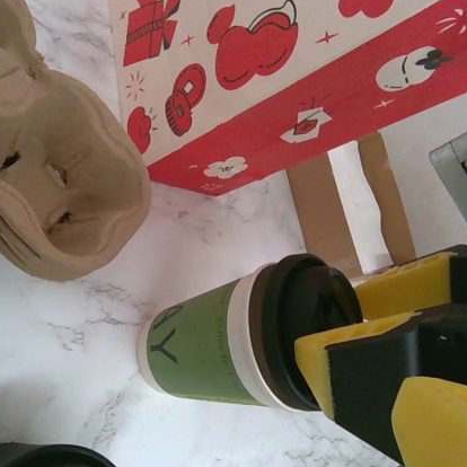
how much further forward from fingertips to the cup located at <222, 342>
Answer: 12.5 cm
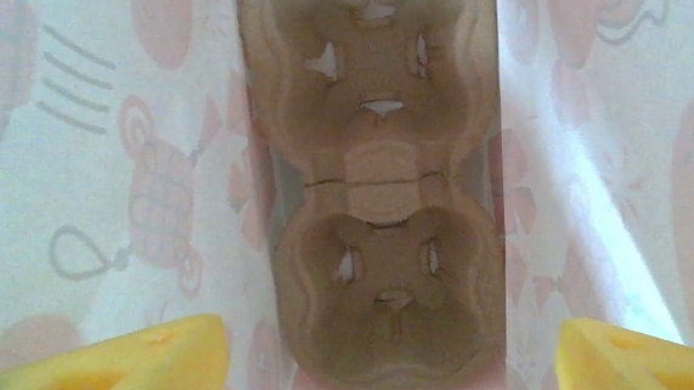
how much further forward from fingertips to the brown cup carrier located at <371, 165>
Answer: 11.9 cm
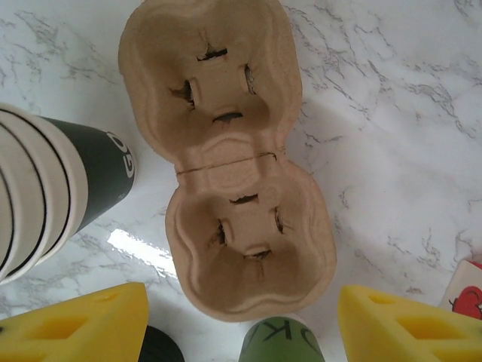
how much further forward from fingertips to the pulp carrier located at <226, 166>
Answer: 10.2 cm
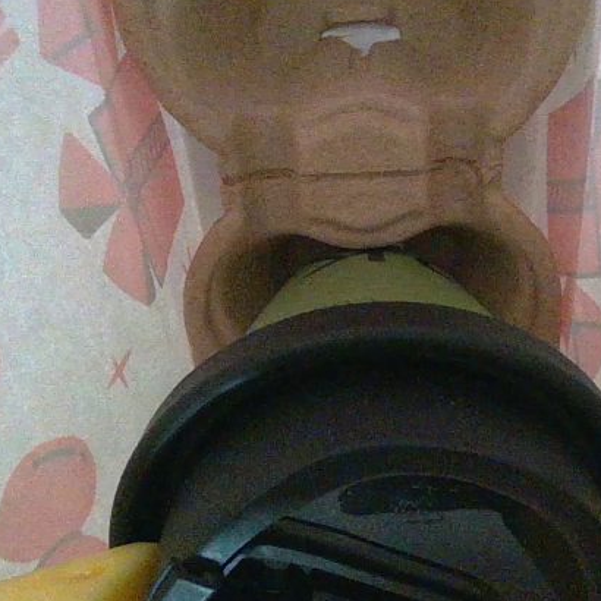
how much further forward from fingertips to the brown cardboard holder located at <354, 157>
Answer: 8.0 cm
